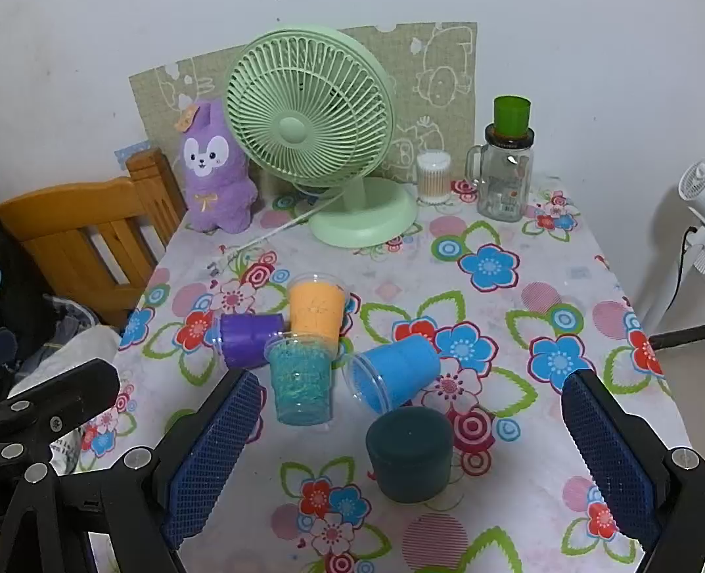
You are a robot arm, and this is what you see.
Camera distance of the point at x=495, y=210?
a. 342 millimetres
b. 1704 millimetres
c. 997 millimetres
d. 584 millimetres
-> d. 584 millimetres
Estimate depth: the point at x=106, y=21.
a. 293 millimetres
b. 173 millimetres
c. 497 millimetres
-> c. 497 millimetres
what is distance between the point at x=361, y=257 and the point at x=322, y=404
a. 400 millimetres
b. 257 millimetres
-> b. 257 millimetres
